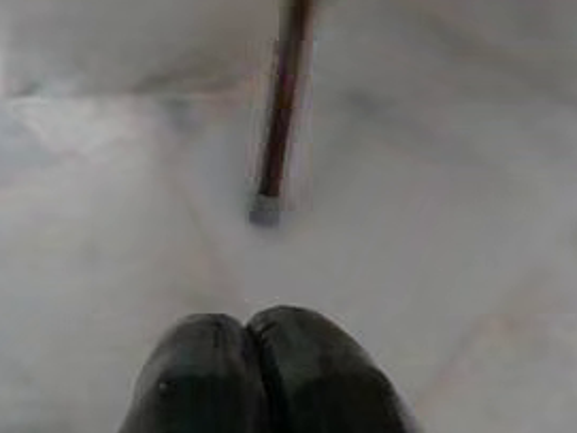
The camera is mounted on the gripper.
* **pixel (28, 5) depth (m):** 0.804
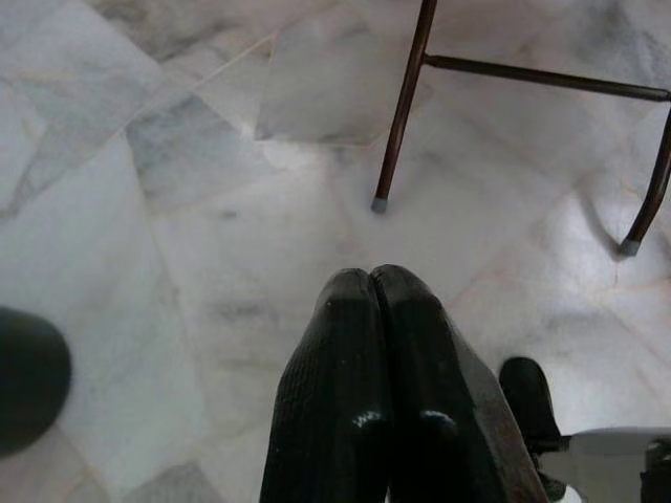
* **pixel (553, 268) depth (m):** 0.674
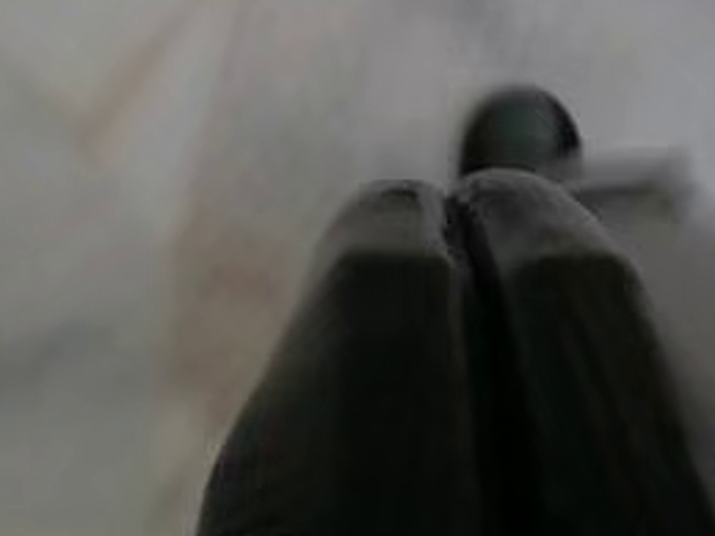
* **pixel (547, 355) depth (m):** 0.068
